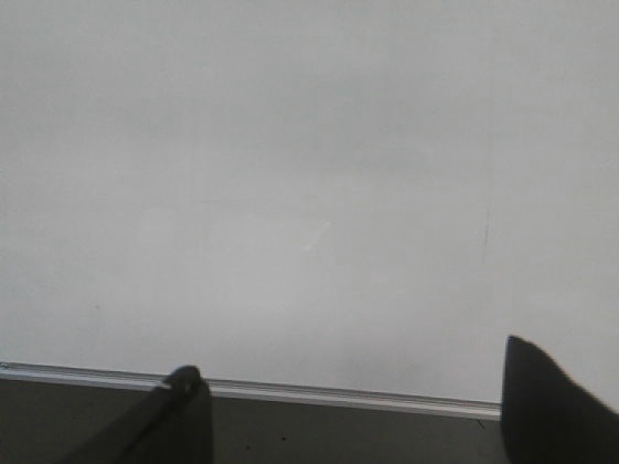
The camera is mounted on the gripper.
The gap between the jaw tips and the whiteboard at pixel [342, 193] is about 226 mm.
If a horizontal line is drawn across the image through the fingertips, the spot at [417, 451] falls below it.
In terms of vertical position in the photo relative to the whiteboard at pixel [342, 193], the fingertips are further down.
